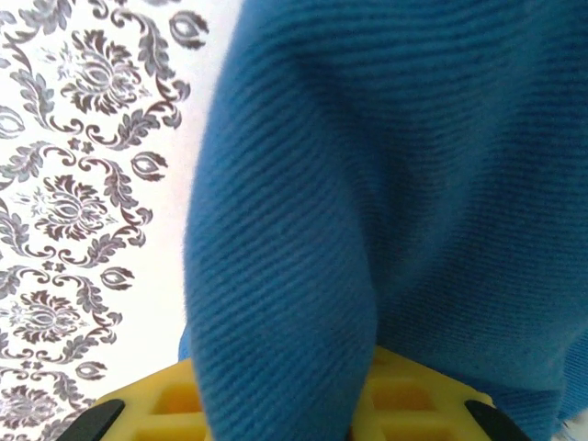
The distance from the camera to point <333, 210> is 6 cm.
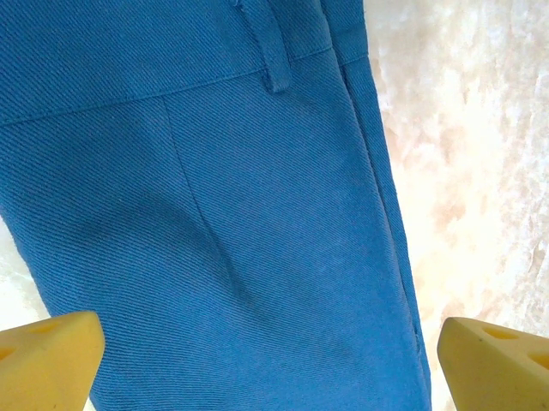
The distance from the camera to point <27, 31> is 13 cm.
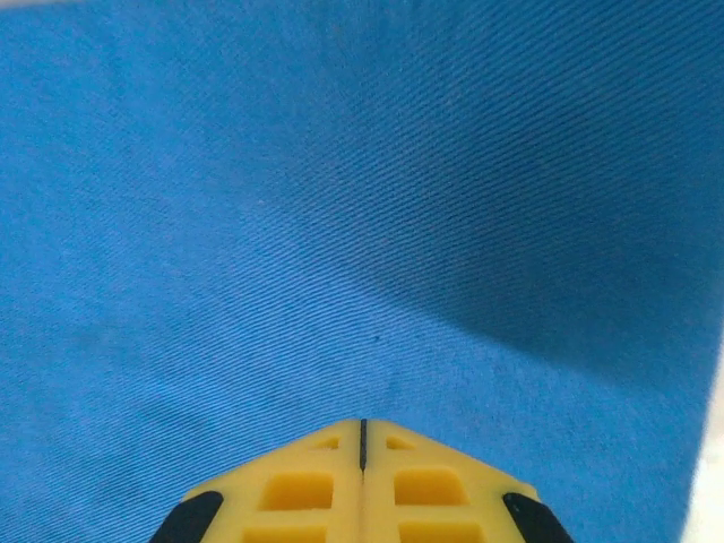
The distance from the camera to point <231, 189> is 14 cm.
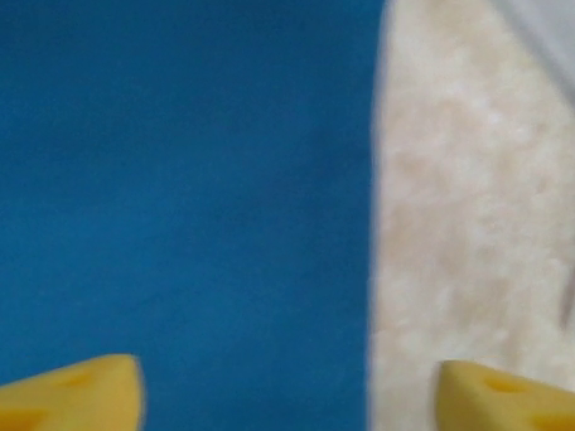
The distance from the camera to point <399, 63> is 32 cm.
